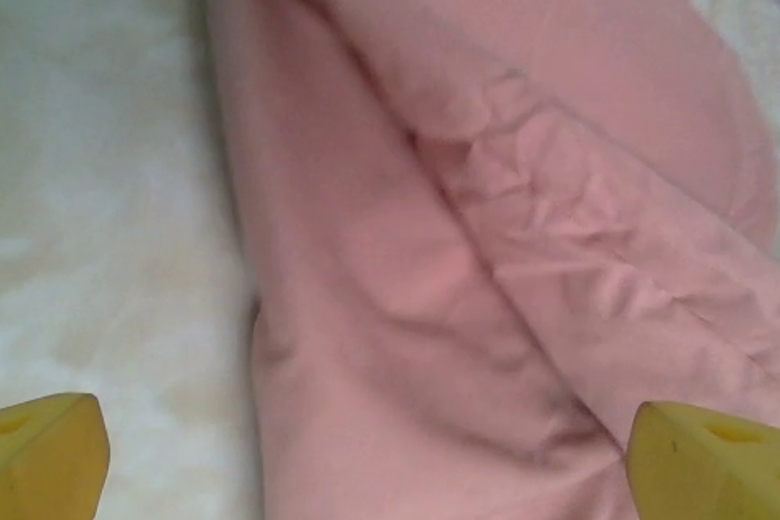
Are the fingers to the left of the pink cloth at x=456, y=242? Answer yes or no. Yes.
Is advancing the gripper 9cm too little to take its fingertips up to the pink cloth at x=456, y=242? Answer yes or no. Yes.
